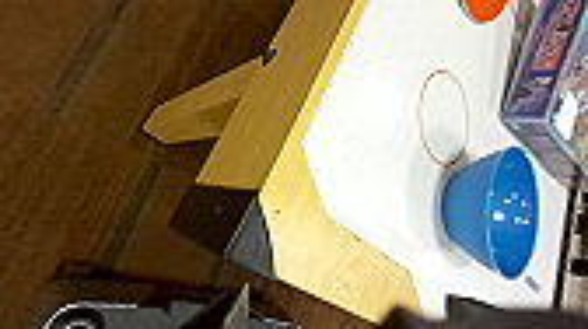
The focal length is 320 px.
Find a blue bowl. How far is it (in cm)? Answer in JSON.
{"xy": [505, 197], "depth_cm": 44.6}
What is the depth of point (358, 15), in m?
0.292
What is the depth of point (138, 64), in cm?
92.3
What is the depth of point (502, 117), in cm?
50.7
